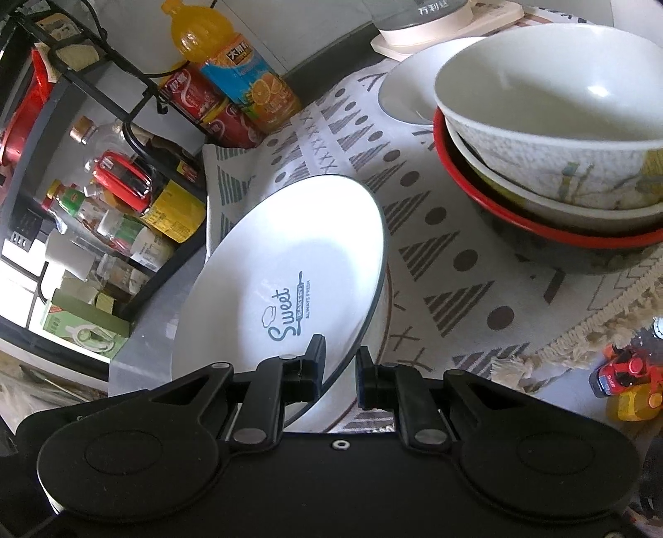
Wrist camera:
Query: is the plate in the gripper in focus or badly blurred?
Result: mostly in focus
Query: Say whether the small white bowl near <410, 91> is located less than 30 inches from the camera that shot this. (Y/N)
Result: Y
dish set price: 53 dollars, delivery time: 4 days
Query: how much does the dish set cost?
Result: 53 dollars
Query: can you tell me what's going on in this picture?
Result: a black gripper is holding a white plate with a dark rim over a patterned cloth, with stacked bowls on one side and a black rack of bottles on the other.
